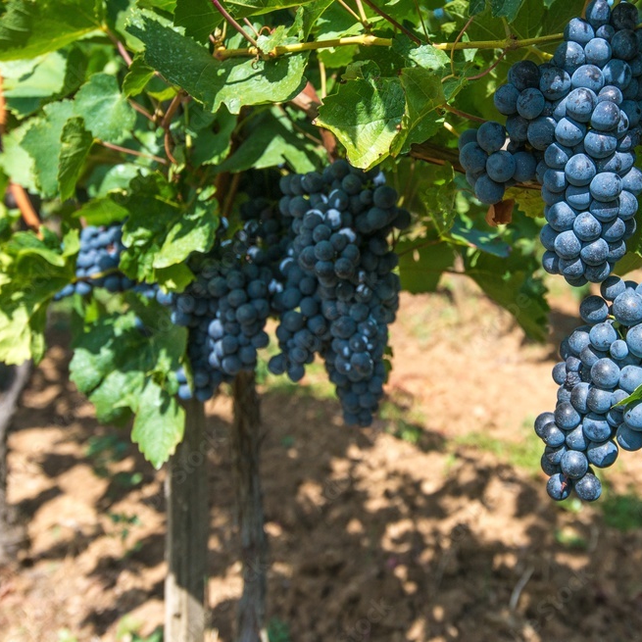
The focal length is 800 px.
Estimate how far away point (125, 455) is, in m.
1.74
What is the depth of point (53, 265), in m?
0.76
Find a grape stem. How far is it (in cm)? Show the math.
Pixel: (385, 42)
Opposite edges: (215, 54), (559, 39)
Size in the image = √((559 - 215)² + (54 - 39)²) = 344 px
True size ≈ 20.7 cm
Distance from the camera = focal length · true size / size in the image = 800 · 20.7 / 344 = 48.1 cm
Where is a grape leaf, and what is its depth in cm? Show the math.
Pixel: (215, 72)
Opposite edges: (126, 28), (299, 91)
Size in the image = √((299 - 126)² + (91 - 28)²) = 184 px
True size ≈ 11.3 cm
Distance from the camera = focal length · true size / size in the image = 800 · 11.3 / 184 = 49.1 cm
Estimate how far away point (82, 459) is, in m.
1.74
